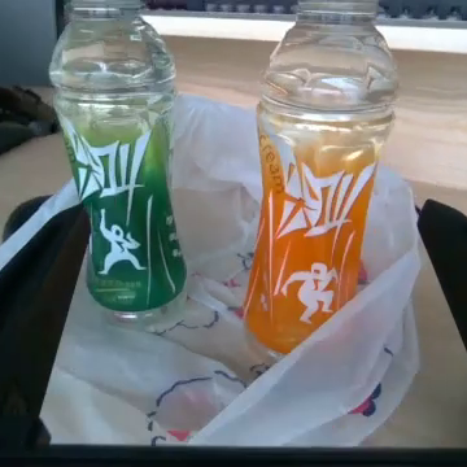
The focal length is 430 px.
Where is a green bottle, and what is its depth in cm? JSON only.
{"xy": [118, 206], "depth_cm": 25.5}
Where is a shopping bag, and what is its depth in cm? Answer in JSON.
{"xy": [345, 388], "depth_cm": 22.2}
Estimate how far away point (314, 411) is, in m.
0.211
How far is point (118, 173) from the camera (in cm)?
24.3
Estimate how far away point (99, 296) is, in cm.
29.5
